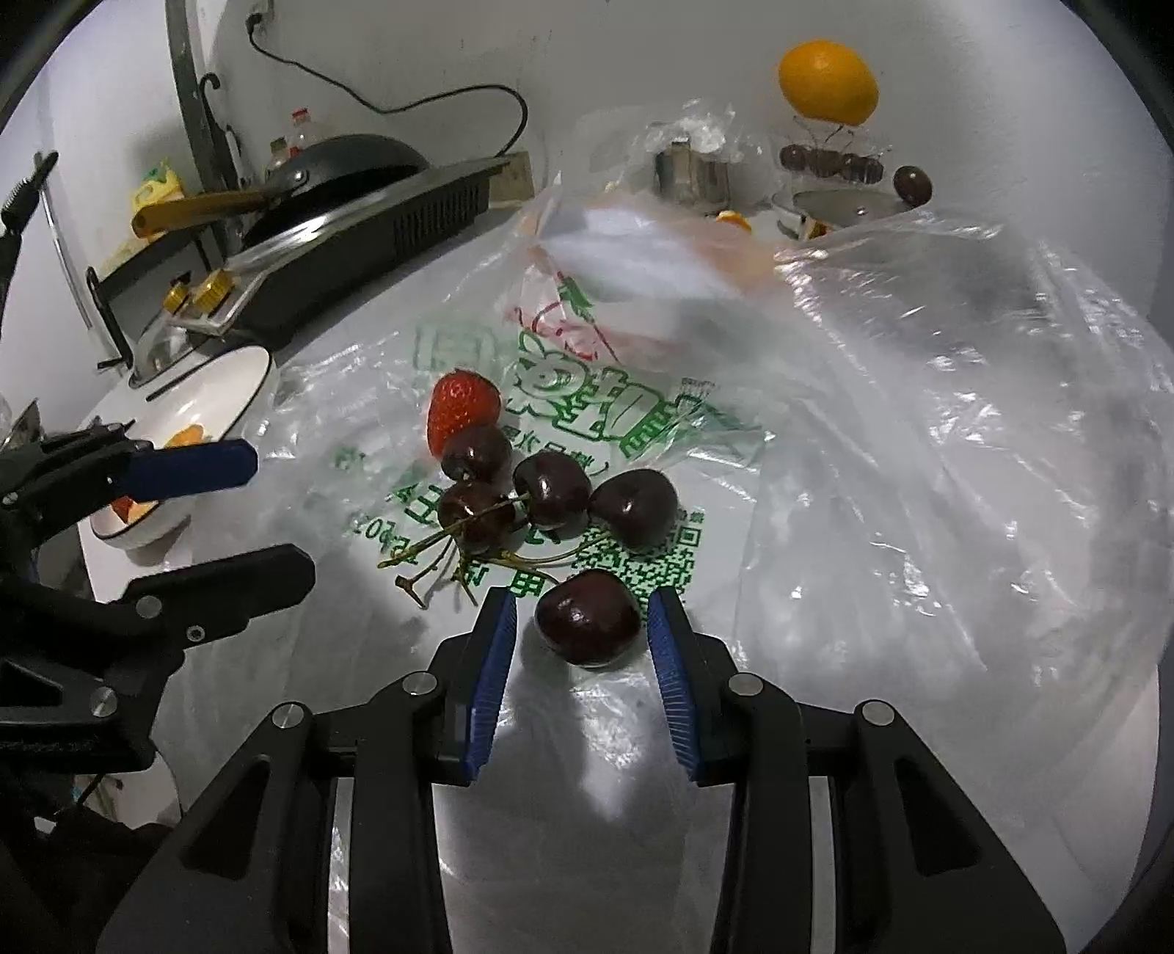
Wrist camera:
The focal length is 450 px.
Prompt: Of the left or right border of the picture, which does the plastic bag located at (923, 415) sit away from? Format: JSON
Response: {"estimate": "left"}

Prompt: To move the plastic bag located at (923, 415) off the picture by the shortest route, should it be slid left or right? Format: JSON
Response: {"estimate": "right"}

